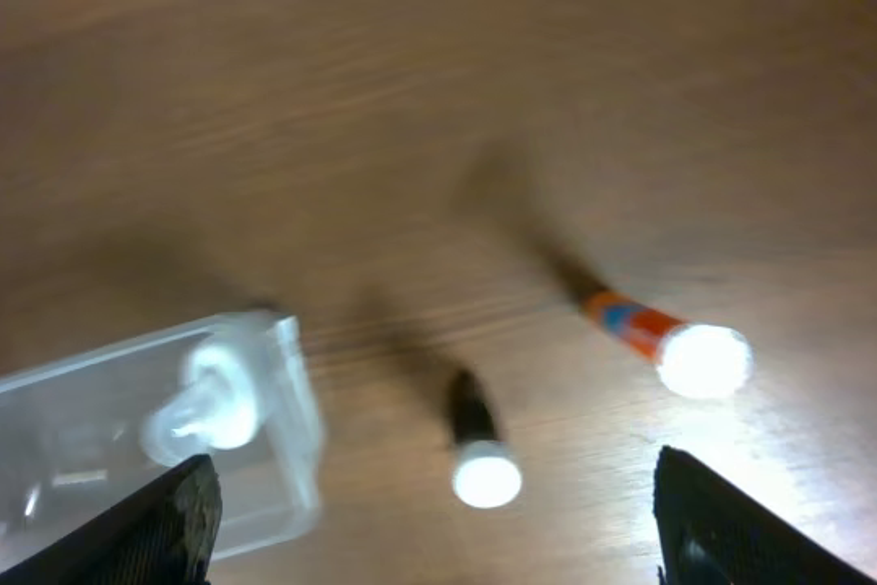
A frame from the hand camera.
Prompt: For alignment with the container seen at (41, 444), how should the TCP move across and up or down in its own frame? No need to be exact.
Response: 29 centimeters to the left / 20 centimeters down.

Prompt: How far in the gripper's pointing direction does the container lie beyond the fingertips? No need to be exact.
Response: 24 centimeters.

